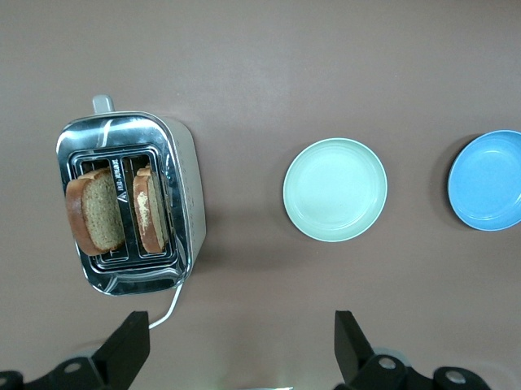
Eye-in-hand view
To center the bread located at [93, 209] on the gripper's axis, what sideways and vertical motion is required? You point straight at the bread located at [93, 209] after moving 7.8 inches to the left and 1.2 inches up.
How should the TCP move vertically in its camera image, up or down, to point straight at the toaster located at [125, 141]? In the wrist camera frame, the gripper points at the toaster by going up.
Is the toaster located on the left relative to the gripper in this image? Yes.
